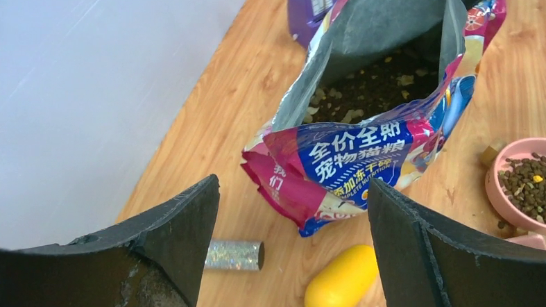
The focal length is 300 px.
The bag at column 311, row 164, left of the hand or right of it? right
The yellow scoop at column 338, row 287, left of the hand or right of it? right
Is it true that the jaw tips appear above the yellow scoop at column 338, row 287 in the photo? yes
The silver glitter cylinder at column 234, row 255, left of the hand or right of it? left
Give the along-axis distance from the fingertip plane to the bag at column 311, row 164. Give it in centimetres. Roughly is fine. 6
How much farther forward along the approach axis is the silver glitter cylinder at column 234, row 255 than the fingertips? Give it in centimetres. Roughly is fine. 6
